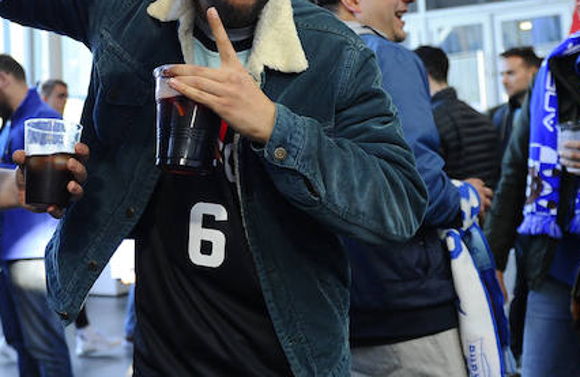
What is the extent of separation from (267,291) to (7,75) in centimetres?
292

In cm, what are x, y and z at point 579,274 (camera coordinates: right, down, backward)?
(81, 24, -230)

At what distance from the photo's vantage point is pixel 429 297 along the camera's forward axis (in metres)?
1.98

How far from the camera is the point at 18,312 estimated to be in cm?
369

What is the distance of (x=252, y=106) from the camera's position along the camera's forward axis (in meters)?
1.14

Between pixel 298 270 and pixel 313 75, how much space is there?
0.35 meters

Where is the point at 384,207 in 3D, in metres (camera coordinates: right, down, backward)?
(0.15, 0.03, -1.30)

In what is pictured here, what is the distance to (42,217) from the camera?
369 centimetres

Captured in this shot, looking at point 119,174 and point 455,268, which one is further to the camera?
point 455,268

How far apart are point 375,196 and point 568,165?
120 centimetres

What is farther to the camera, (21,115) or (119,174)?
(21,115)

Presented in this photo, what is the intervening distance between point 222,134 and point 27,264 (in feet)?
8.46

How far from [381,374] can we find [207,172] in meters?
1.03

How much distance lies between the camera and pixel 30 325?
3.59 metres

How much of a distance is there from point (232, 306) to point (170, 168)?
0.36 m

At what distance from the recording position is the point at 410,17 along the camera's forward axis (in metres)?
10.1

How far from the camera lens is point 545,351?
100 inches

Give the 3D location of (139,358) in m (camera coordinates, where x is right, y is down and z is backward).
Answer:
(-0.30, 0.33, -1.53)

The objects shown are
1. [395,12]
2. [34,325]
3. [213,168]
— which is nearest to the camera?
[213,168]

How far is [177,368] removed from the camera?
4.69 ft

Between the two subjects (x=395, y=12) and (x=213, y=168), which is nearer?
(x=213, y=168)

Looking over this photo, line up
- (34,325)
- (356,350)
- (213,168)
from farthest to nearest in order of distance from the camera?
(34,325) > (356,350) > (213,168)

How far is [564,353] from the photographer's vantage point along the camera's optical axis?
2.52 meters
